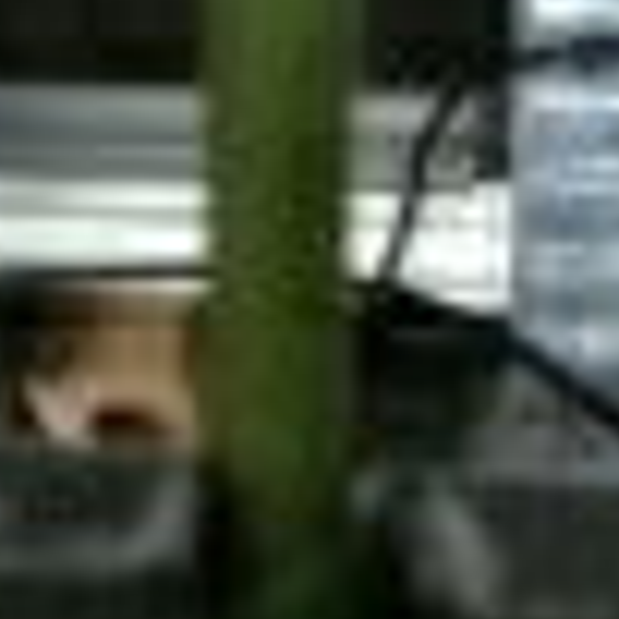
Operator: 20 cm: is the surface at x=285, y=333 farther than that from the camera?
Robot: No.
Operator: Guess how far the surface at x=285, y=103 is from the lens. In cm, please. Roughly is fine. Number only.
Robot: 7
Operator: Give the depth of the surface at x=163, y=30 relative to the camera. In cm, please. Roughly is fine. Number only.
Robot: 117
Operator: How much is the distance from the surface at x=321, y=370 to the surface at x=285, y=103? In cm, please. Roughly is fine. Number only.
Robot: 1
